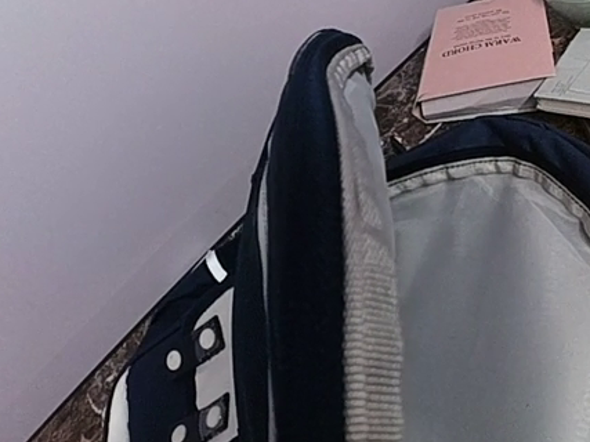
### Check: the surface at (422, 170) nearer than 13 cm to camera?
no

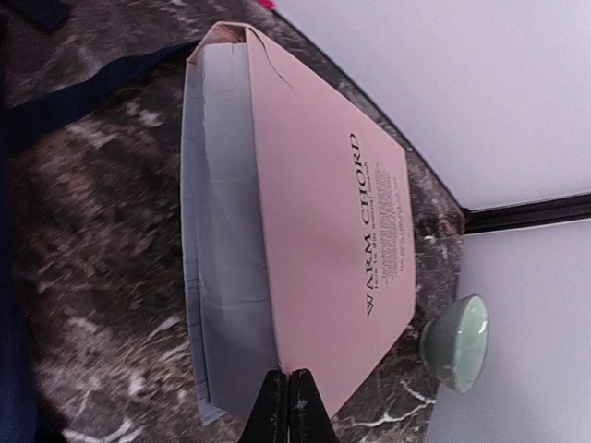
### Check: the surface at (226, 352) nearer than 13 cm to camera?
yes

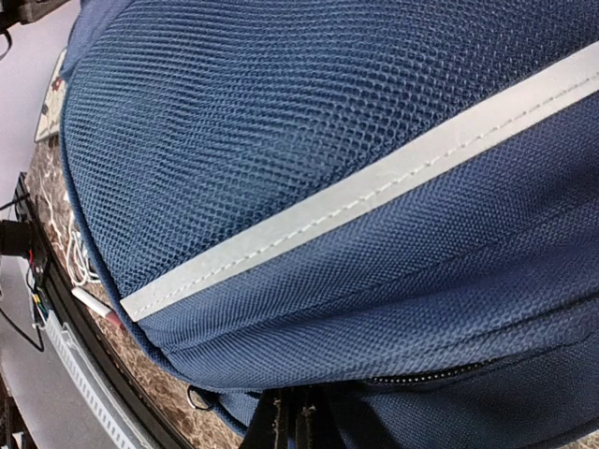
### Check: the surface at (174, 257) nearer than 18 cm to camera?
yes

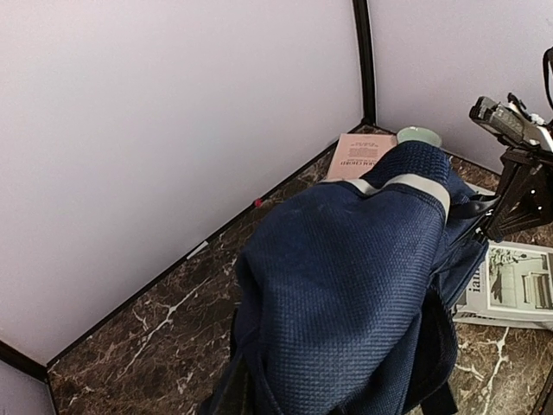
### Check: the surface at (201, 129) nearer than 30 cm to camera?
no

